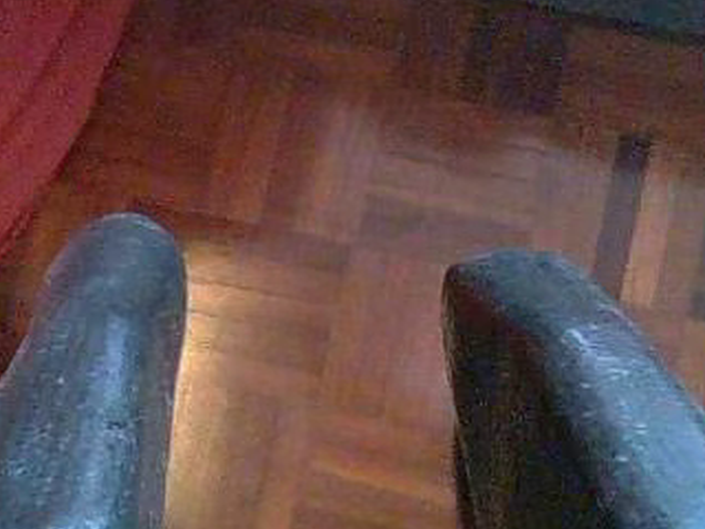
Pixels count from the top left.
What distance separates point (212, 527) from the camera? 0.684 m
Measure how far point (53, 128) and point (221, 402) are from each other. 0.244 m
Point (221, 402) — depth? 0.688 m
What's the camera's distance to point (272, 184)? 0.698 m
